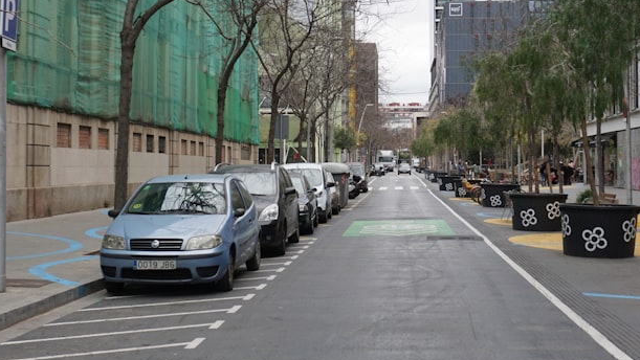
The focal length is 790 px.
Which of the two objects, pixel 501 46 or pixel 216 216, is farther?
pixel 501 46

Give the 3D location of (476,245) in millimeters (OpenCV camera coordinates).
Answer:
(3227, 1351, 16340)

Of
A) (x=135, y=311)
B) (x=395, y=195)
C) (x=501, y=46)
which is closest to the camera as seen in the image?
(x=135, y=311)

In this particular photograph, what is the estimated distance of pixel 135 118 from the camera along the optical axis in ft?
98.8

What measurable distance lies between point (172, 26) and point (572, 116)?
2037 cm

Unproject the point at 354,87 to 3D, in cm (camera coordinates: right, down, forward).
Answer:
(200, -536, 4567)

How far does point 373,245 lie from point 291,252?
190 centimetres

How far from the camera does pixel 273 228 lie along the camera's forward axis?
1482 cm

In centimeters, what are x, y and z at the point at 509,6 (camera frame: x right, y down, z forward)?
(1329, -1216, 5490)

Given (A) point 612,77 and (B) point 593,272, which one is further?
(A) point 612,77

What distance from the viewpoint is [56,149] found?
23.1 meters

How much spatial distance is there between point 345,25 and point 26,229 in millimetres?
20128

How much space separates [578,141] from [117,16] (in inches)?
1455

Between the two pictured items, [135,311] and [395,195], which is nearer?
[135,311]

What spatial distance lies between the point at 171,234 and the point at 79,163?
15.7m

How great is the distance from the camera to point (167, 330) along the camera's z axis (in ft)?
26.7

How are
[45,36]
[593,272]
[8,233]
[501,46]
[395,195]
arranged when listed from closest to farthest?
[593,272], [8,233], [45,36], [501,46], [395,195]

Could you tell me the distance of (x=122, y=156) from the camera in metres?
14.8

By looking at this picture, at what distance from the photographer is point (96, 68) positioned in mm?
25293

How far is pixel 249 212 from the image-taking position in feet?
40.5

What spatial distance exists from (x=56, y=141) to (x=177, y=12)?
41.6 ft

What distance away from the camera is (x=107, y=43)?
84.3 ft

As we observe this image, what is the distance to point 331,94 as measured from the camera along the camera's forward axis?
154 feet
